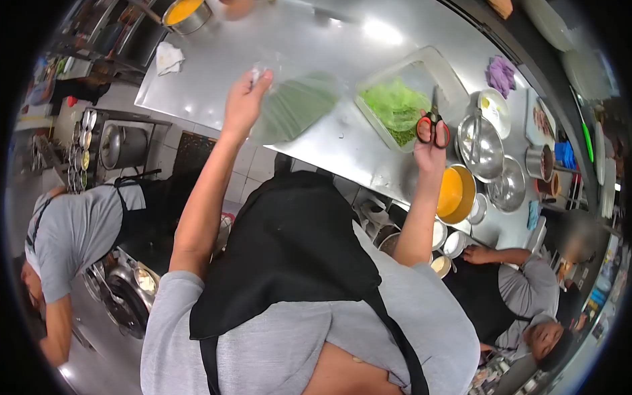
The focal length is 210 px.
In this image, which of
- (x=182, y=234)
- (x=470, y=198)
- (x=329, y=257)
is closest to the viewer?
(x=329, y=257)

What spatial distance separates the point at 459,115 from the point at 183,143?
1856 mm

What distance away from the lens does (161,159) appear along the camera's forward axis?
1.488 m

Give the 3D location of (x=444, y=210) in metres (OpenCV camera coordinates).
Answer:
(0.480, 0.046, 0.665)

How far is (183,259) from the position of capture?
0.316 metres

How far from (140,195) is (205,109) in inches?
18.74

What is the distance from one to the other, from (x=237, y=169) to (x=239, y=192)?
19.4cm

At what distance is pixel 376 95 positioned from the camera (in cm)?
53.5

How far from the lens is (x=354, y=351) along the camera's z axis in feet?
0.469

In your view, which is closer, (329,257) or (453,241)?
(329,257)

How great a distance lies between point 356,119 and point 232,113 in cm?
44.3

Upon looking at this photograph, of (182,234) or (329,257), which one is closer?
(329,257)

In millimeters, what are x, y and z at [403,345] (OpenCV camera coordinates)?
(81, 139, 144)

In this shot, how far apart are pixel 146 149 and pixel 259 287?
171.0 centimetres

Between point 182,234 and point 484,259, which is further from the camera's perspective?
point 484,259

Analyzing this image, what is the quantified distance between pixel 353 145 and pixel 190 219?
1.696 ft

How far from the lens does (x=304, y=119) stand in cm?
51.8

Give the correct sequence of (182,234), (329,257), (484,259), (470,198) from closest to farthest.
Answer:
(329,257)
(182,234)
(470,198)
(484,259)

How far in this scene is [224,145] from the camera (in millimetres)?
301

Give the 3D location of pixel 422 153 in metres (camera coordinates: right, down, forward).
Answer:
(0.249, -0.105, 0.433)

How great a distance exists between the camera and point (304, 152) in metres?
0.634

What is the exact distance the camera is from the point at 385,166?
651mm

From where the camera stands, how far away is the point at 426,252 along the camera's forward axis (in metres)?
0.420
